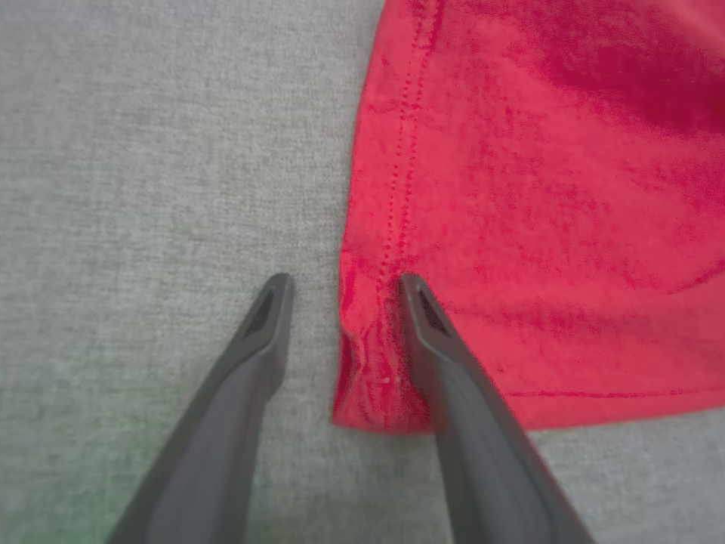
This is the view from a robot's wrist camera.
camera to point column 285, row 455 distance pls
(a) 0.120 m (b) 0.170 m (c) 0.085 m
c
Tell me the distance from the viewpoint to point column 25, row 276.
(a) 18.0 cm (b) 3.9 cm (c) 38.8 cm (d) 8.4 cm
d
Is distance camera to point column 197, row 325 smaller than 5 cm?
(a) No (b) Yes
a
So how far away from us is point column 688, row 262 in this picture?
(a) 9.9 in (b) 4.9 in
b
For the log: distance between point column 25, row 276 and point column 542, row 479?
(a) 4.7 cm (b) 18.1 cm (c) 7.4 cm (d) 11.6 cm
d
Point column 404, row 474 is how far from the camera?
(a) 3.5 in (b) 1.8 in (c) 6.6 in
a
